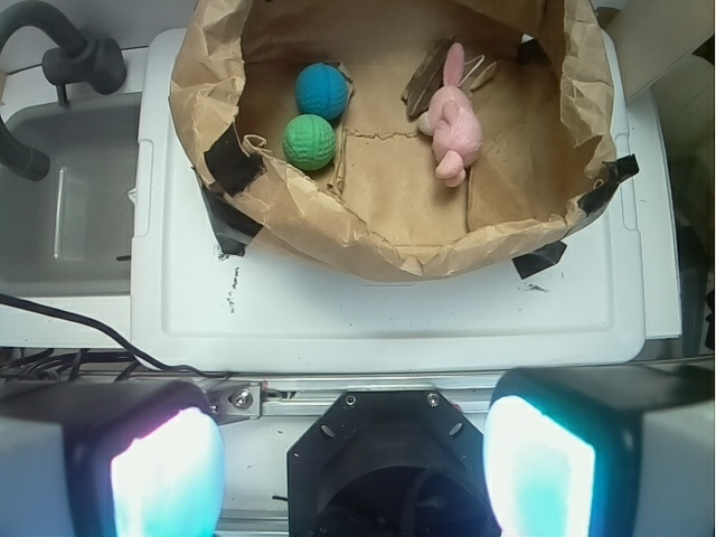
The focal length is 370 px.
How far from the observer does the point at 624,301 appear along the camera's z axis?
0.281 m

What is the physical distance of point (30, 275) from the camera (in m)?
0.310

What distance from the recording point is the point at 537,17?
22.2 cm

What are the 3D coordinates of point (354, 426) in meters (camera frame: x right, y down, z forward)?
(0.010, 0.111, 0.267)

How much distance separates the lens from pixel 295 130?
26.1cm

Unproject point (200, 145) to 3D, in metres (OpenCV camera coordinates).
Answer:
(-0.072, -0.066, 0.187)

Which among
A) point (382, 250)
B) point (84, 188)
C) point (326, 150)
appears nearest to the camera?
point (382, 250)

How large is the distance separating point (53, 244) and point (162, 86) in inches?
6.72

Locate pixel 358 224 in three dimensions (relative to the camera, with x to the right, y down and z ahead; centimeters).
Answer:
(0.8, -2.2, 16.5)

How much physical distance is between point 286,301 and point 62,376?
0.199 metres

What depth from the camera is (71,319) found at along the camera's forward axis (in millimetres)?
295

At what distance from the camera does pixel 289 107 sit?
0.299 m

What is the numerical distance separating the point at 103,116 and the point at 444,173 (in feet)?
0.999

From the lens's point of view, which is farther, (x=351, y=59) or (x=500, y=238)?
(x=351, y=59)

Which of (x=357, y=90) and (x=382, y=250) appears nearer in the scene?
(x=382, y=250)

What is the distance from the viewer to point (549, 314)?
28.3cm

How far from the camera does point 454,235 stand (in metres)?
0.288

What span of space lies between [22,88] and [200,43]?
0.926ft

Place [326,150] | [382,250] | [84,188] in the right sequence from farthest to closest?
[84,188] → [326,150] → [382,250]

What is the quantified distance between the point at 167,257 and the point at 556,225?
27.3 centimetres

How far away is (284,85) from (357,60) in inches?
2.51

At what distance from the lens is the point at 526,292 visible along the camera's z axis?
0.285 m

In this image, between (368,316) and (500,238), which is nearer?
(500,238)
